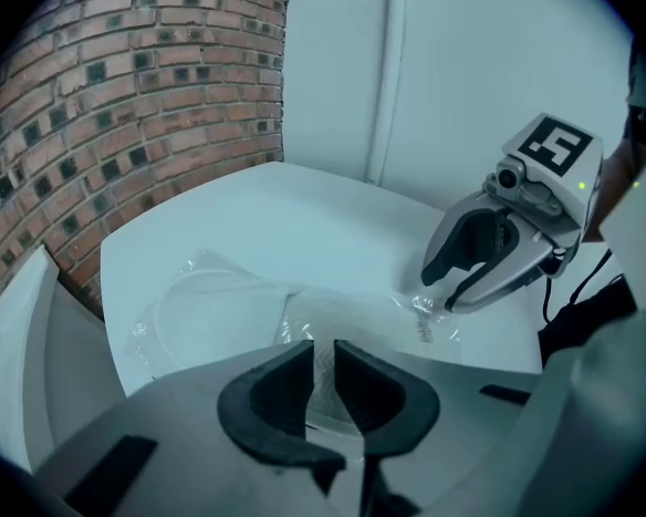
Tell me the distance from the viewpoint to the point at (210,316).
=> roughly 14.2cm
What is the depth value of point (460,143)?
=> roughly 30.7cm
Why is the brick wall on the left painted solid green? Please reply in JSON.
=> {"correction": "The brick wall is not solid green; it is made of reddish-brown bricks with some dark ones scattered among them."}
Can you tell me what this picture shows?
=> Two grippers with black-padded jaws are near clear plastic packaging on a white surface, with a brick wall and a pale wall behind.
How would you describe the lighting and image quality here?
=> The image has a cool bluish-green tint, slightly soft detail, and dark corners.
